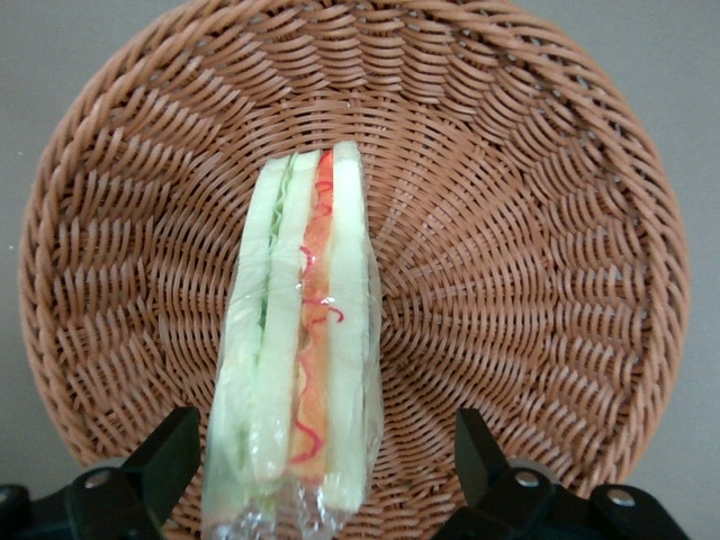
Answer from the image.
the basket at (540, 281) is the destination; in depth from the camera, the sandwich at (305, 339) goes farther
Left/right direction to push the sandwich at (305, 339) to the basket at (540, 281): right.
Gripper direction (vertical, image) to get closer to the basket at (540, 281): up.
